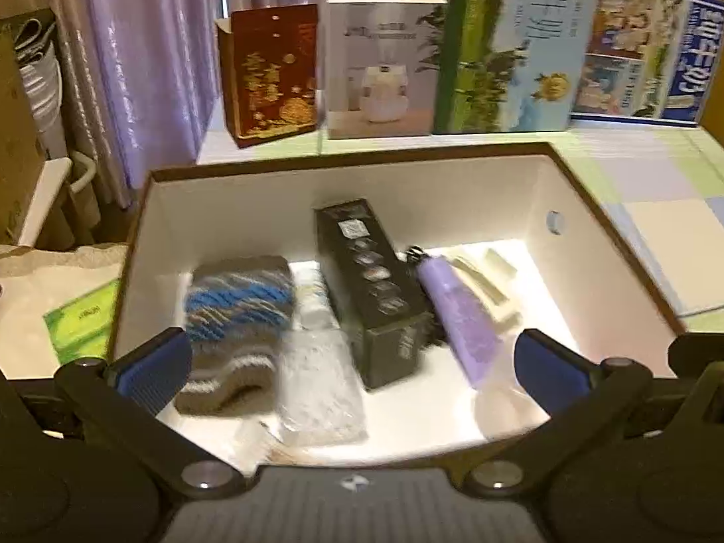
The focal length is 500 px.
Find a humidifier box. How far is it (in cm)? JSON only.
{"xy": [383, 22], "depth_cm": 52.5}
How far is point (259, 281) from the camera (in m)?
0.391
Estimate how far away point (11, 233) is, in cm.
88.8
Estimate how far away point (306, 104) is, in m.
0.602
